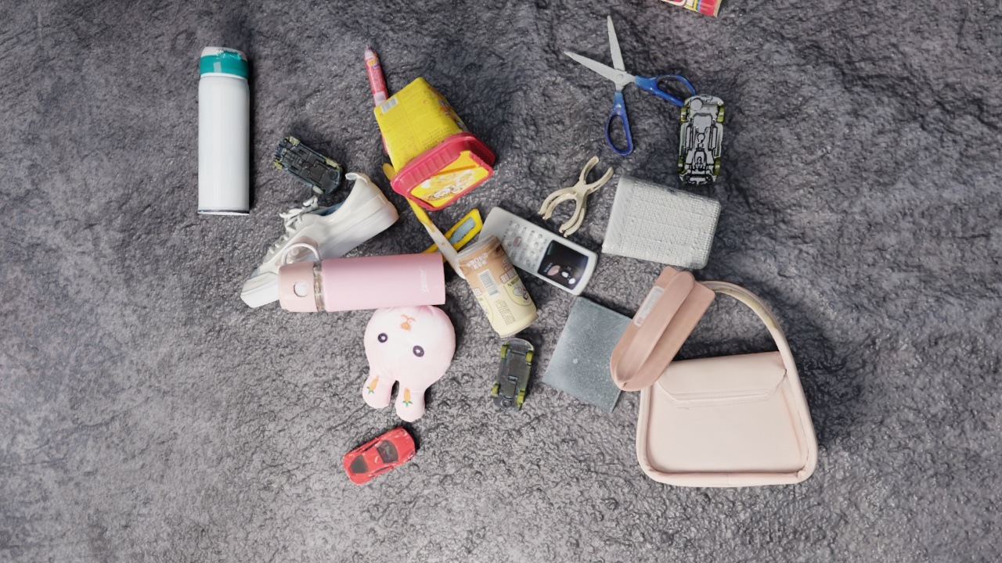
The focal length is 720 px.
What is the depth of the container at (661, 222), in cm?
81.9
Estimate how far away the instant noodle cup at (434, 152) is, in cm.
87.9
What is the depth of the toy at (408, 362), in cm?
92.7
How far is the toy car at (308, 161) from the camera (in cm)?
95.9
